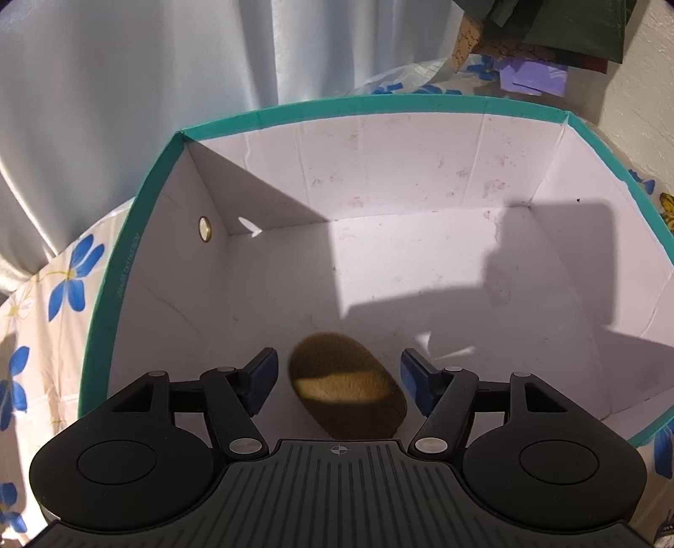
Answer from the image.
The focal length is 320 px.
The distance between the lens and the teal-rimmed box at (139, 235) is 5 in.
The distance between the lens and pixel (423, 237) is 10 in.
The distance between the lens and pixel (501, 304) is 8 in.
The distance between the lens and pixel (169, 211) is 7 in.
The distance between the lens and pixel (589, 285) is 7 in.
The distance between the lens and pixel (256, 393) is 4 in.
